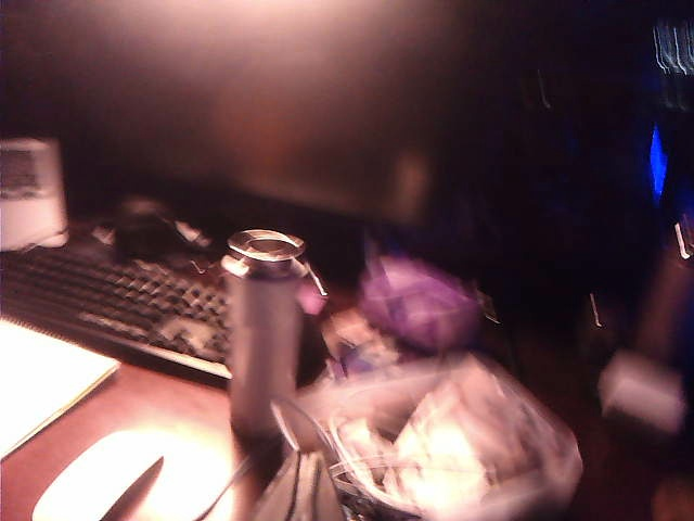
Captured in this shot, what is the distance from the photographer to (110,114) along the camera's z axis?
822 millimetres

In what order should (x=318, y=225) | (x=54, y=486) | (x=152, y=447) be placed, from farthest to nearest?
(x=318, y=225)
(x=152, y=447)
(x=54, y=486)

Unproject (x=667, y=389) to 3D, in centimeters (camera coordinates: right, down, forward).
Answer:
(35.3, 14.4, 56.1)

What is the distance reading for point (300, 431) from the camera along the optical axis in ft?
1.391

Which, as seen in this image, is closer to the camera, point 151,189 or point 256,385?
point 256,385

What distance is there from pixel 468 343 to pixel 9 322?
1.943ft

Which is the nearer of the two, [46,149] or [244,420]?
[244,420]

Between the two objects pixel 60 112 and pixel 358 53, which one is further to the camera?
pixel 60 112

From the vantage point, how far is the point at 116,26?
746mm

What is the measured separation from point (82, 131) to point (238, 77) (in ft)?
1.068

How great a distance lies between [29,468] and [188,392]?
0.511ft

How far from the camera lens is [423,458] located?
401 millimetres

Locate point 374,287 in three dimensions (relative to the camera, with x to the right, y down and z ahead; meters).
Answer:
(0.025, 0.034, 0.661)

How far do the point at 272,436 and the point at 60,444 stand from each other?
0.657 ft

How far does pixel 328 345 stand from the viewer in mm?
632

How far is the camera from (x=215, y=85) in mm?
742

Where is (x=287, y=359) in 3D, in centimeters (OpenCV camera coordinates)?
(-6.7, 9.6, 48.4)

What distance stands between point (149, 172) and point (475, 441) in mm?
703

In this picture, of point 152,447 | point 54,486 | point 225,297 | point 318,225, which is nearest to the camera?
point 54,486

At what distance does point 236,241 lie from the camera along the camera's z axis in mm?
442

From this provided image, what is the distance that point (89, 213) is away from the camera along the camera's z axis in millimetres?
902

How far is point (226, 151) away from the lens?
31.04 inches

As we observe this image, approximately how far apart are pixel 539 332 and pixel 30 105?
0.922m
